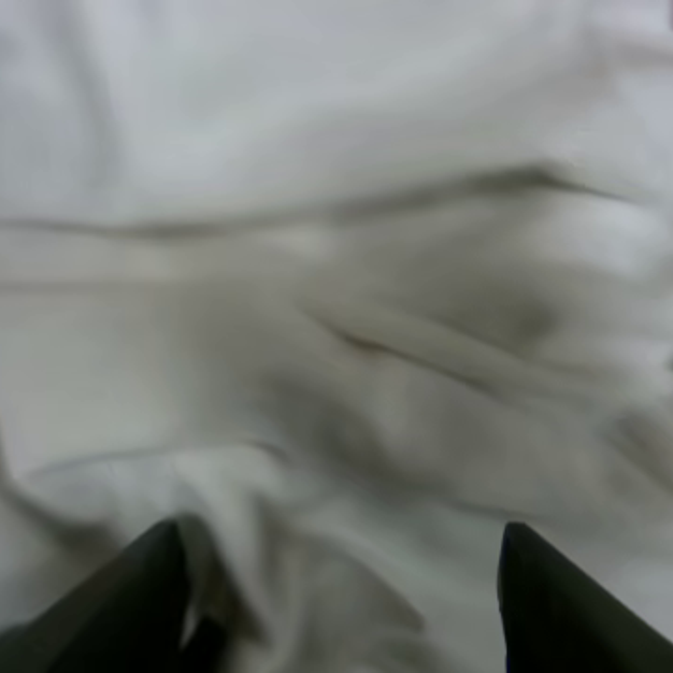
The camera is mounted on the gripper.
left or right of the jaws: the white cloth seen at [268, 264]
left
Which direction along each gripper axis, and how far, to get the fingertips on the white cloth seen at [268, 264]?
Left: 1.5 cm / up: 3.1 cm / forward: 4.7 cm
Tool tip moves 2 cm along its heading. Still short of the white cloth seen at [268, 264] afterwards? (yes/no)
Yes
